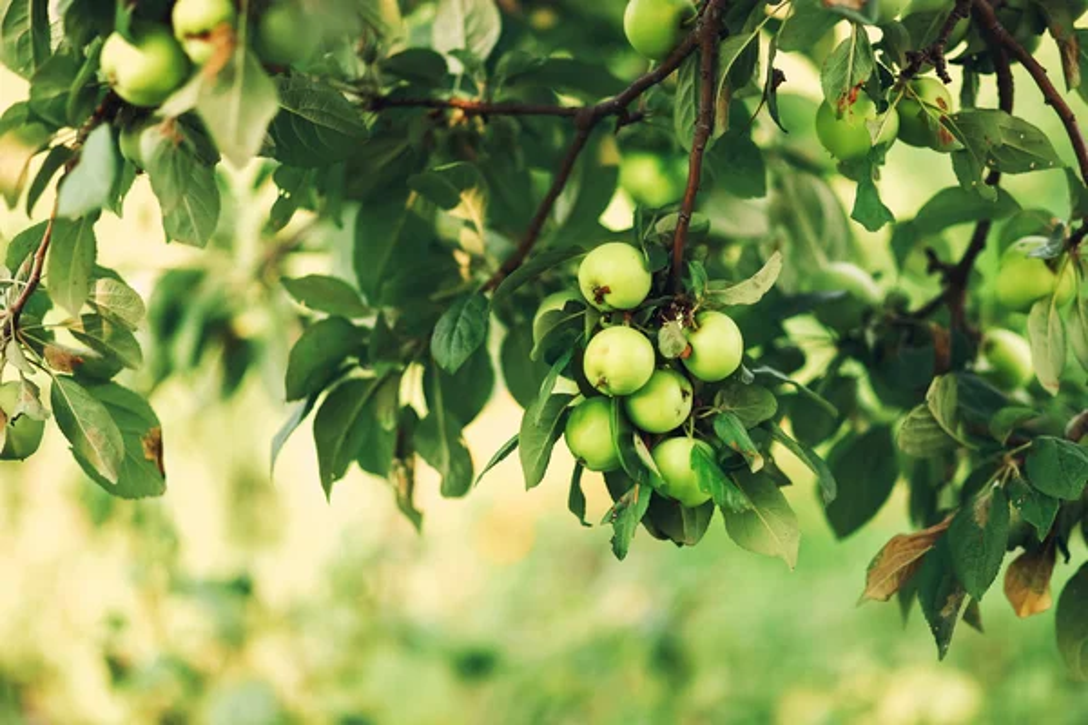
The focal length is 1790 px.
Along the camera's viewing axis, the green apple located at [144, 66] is 95.0 cm out.
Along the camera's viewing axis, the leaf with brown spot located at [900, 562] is 121.1 cm out.
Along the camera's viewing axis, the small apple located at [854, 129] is 110.6 cm out.
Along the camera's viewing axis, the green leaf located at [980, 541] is 116.0 cm out.
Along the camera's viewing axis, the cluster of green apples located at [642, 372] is 103.5 cm out.
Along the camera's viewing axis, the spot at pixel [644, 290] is 106.9 cm out.
